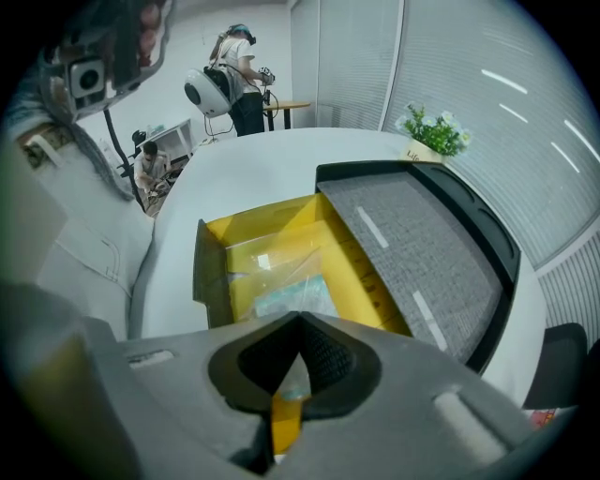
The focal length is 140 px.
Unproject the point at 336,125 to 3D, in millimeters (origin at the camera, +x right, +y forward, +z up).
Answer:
(351, 1174, 1178)

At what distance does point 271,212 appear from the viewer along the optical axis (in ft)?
0.479

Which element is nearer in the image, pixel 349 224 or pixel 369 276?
pixel 349 224

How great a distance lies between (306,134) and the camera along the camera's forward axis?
42.7 centimetres

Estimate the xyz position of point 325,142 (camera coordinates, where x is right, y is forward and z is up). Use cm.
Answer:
(7.6, 38.3, 30.9)

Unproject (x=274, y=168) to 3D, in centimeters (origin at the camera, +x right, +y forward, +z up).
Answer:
(-5.8, 28.0, 15.7)

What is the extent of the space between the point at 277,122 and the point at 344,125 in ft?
6.597

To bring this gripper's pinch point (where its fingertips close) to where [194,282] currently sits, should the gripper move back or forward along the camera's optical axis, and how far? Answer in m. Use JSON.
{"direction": "back", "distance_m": 0.021}

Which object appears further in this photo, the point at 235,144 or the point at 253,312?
the point at 235,144

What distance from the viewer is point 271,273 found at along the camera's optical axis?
145 millimetres

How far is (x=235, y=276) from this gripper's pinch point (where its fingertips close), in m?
0.075

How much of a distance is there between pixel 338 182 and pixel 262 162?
0.776ft

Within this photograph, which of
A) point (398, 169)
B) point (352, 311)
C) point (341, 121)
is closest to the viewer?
point (352, 311)

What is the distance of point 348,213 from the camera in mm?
115

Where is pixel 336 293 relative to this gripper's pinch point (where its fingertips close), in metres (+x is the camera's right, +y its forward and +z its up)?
(0.041, 0.025, 0.002)

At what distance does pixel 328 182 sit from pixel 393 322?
156 mm

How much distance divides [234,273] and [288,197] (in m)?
0.141

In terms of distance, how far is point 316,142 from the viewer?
1.233ft

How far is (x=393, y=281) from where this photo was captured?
0.267 feet

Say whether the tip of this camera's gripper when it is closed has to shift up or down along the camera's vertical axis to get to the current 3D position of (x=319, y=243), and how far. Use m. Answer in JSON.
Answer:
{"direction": "up", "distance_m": 0.051}

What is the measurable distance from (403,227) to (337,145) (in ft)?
1.241

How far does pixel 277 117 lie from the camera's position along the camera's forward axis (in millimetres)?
2225

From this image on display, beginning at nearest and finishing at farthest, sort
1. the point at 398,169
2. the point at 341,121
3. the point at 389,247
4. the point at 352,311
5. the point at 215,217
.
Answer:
the point at 389,247 → the point at 352,311 → the point at 398,169 → the point at 215,217 → the point at 341,121

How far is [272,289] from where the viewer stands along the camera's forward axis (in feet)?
0.444

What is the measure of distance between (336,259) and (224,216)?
0.174m

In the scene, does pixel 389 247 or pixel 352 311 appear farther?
pixel 352 311

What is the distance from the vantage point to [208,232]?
0.129 metres
